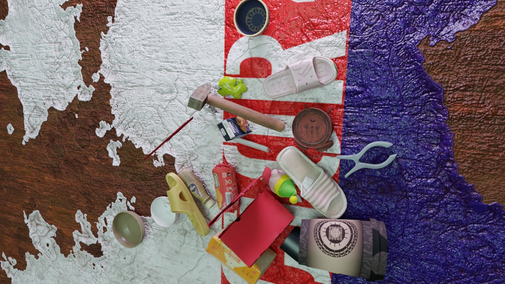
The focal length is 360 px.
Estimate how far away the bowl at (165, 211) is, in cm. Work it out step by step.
Opposite edges: (163, 196), (163, 227)
True size ≈ 11.6 cm
Apparent size = 227 − 196 = 31 px
Distance = focal length × true size / apparent size = 360 × 11.6 / 31 = 134.7 cm
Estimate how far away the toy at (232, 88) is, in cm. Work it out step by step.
Opposite edges: (218, 89), (247, 89)
True size ≈ 9.6 cm
Apparent size = 247 − 218 = 29 px
Distance = focal length × true size / apparent size = 360 × 9.6 / 29 = 119.2 cm
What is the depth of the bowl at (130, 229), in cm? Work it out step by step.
Opposite edges: (128, 210), (128, 248)
True size ≈ 15.0 cm
Apparent size = 248 − 210 = 38 px
Distance = focal length × true size / apparent size = 360 × 15.0 / 38 = 142.1 cm
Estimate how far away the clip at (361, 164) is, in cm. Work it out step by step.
Opposite edges: (345, 174), (396, 154)
True size ≈ 15.9 cm
Apparent size = √((396 − 345)² + (174 − 154)²) = 55 px
Distance = focal length × true size / apparent size = 360 × 15.9 / 55 = 104.1 cm
